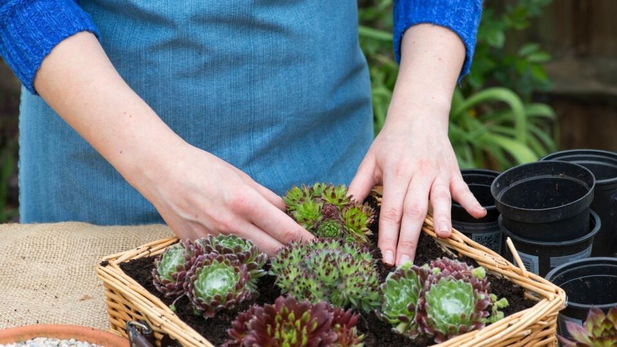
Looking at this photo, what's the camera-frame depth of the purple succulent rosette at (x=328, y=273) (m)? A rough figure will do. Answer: 0.80 m.
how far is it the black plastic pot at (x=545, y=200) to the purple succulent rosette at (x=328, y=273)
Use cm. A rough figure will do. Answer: 25 cm.
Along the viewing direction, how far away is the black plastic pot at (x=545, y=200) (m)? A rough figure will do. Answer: 0.95 m.
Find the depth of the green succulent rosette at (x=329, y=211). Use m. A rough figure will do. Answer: 0.90 m.
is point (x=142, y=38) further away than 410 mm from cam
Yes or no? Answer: Yes.
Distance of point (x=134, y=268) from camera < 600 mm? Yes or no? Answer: No.
